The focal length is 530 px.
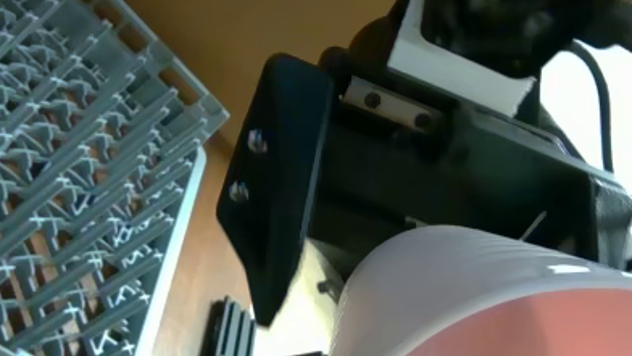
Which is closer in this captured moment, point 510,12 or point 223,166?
point 510,12

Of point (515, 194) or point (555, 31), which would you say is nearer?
point (555, 31)

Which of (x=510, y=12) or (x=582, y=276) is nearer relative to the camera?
(x=582, y=276)

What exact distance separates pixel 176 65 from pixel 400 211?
567mm

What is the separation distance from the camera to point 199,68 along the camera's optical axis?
31.30 inches

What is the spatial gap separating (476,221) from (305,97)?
8.5 cm

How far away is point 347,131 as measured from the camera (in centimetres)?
19.3

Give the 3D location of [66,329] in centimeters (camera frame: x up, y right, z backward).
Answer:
(-13.5, -22.2, -45.9)

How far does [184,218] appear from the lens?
0.624m

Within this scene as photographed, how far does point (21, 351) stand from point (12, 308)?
133 mm

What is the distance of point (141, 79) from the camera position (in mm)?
696

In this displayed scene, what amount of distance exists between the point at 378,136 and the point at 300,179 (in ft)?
0.185

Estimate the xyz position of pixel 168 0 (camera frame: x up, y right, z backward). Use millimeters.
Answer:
(242, -203, -745)

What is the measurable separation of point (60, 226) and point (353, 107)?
42.1 centimetres

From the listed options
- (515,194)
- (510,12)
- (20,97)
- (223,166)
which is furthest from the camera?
(223,166)

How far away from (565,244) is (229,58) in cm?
67.4

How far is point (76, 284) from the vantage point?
47.7 cm

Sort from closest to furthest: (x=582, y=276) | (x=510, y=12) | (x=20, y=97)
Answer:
(x=582, y=276) < (x=510, y=12) < (x=20, y=97)

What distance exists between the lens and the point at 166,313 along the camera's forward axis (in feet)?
1.909

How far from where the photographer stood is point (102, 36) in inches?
26.15

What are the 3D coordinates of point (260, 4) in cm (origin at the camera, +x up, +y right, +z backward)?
(23.9, -7.7, -74.7)

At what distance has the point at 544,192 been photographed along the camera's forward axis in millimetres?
188

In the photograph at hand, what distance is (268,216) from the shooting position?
0.163 metres
